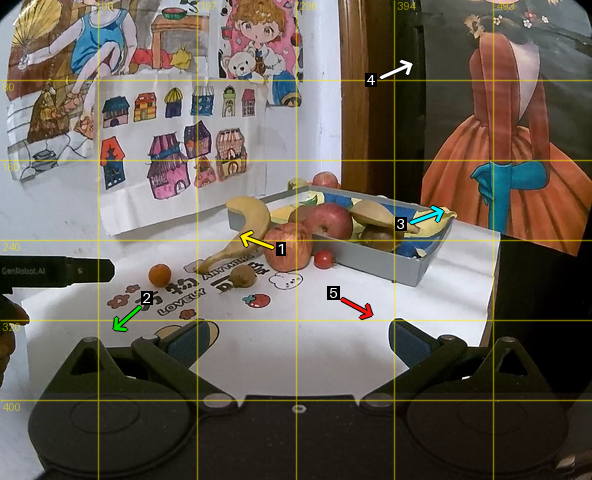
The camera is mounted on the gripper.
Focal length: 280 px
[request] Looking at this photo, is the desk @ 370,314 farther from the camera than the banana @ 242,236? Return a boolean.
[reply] false
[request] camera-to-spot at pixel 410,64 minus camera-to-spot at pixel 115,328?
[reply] 41.1 cm
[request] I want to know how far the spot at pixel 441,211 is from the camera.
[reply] 46.8 cm
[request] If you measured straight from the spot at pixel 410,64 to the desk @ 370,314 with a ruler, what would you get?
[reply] 80.5 cm
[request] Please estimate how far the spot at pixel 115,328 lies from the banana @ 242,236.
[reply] 20.3 cm
